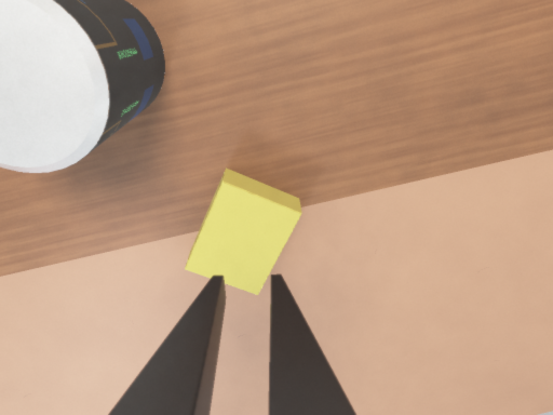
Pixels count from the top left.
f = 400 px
- What is the depth value of the can at (71, 78)?
[A] 23.8 centimetres
[B] 10.0 centimetres
[C] 15.4 centimetres
[D] 6.5 centimetres
- [C]
- Tell me: the spot at (13, 319) or the box at (243, 231), which is nearer the camera?
[A] the spot at (13, 319)
[B] the box at (243, 231)
- [B]
- Which is nearer to us in this shot, the spot at (68, 52) or the spot at (502, 324)?
[A] the spot at (502, 324)
[B] the spot at (68, 52)
- [B]
- how far between the can at (71, 78) and the spot at (68, 52)
- 0.9 centimetres
- Do you think the spot at (469, 165) or the spot at (191, 50) is closer to the camera?
[A] the spot at (191, 50)
[B] the spot at (469, 165)
- [A]
- Need depth of the spot at (288, 160) from the camera.
[A] 13.9 centimetres
[B] 59.1 centimetres
[C] 122.1 centimetres
[D] 28.6 centimetres
- [D]
